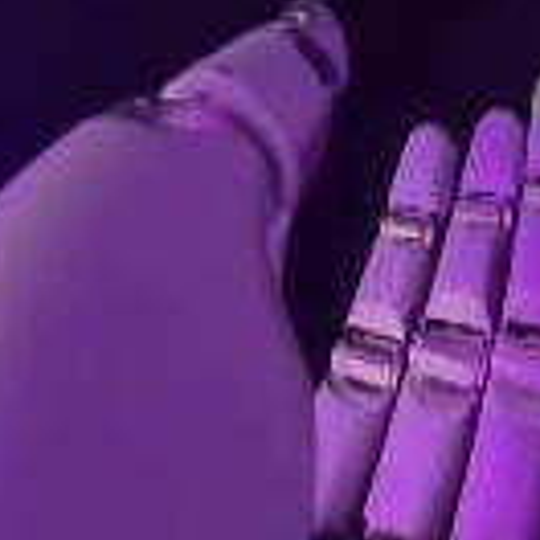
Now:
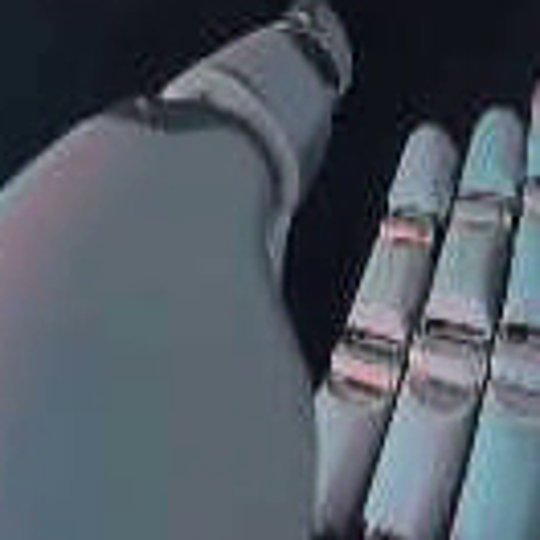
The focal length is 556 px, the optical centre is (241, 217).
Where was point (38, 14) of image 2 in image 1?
out of view
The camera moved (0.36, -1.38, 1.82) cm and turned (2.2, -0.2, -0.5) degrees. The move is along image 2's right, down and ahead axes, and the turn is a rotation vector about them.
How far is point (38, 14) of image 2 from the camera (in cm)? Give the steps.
In image 1: out of view, so can't triangulate
Depth ≈ 101.9 cm
